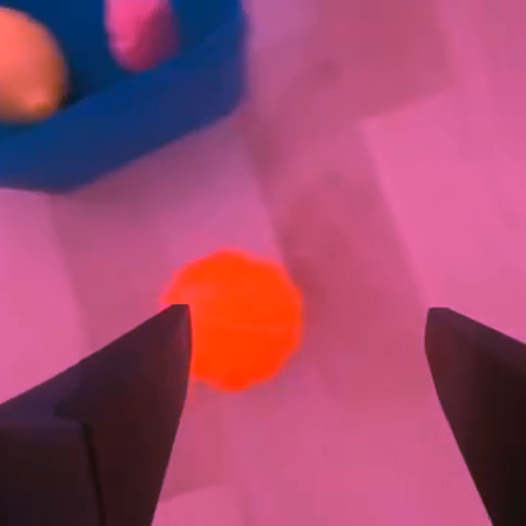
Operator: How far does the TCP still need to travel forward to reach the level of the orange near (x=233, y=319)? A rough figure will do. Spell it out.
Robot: five centimetres
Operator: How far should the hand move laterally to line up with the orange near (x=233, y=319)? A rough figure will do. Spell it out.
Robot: left: two centimetres
